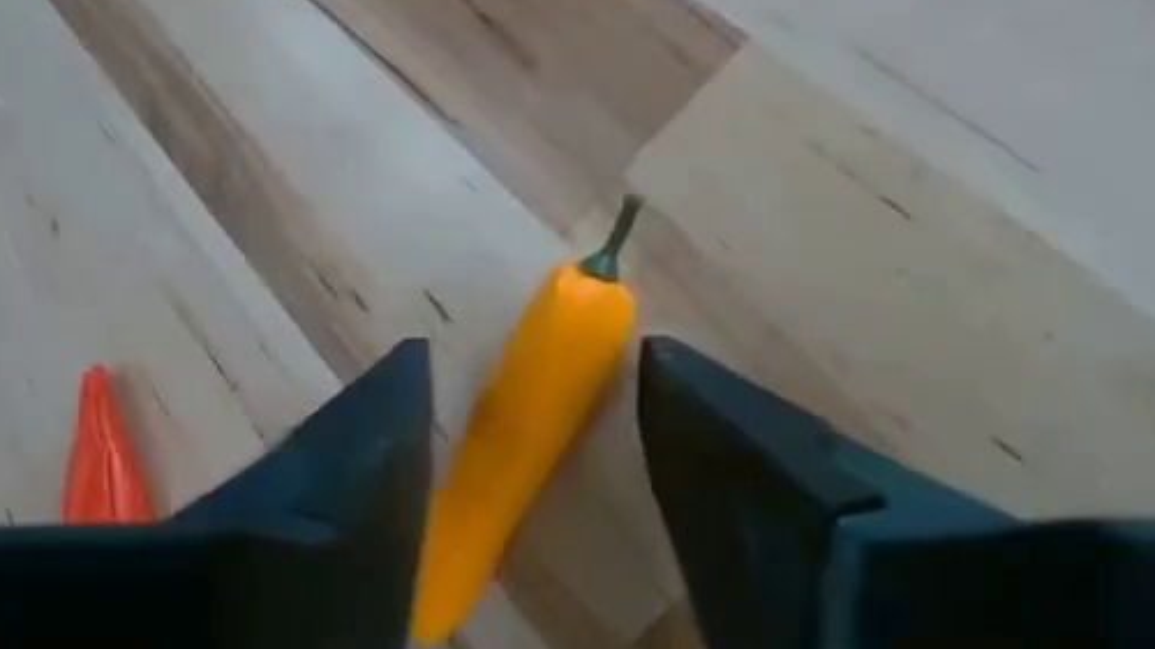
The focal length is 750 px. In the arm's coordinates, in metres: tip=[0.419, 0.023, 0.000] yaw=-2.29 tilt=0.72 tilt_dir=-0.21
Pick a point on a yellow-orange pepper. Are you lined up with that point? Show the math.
Yellow-orange pepper: at (525, 414)
Going straight down, the gripper lands at: (555, 367)
Offset right in the picture ~ -0.003 m
Offset up in the picture ~ -0.007 m
Picture right, in the arm's axes = (cos(yaw), sin(yaw)) = (cos(-2.29), sin(-2.29)) = (-0.659, -0.752)
Picture up, in the arm's axes = (-sin(yaw), cos(yaw)) = (0.752, -0.659)
Move = offset right * picture right + offset up * picture up = -0.003 * (-0.659, -0.752) + (-0.007) * (0.752, -0.659) = (-0.003, 0.007) m
Goal = tip + move = (0.419, 0.023) + (-0.003, 0.007) = (0.416, 0.030) m
Length of the move = sqrt((-0.003)**2 + 0.007**2) = 0.008 m
Lined up (within 0.02 m)? 0.008 < 0.02, so yes
